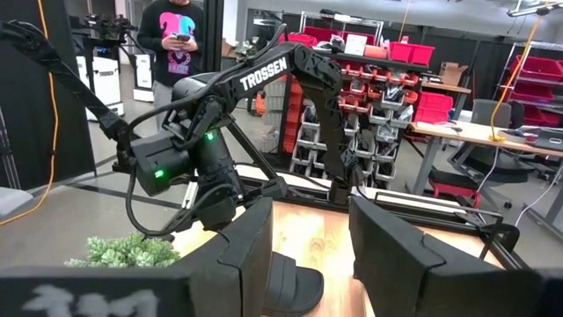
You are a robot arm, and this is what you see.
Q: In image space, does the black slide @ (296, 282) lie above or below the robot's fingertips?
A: Below.
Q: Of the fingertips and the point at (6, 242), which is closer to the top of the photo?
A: The fingertips.
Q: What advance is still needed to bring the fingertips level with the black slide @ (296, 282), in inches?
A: Approx. 10.1in.
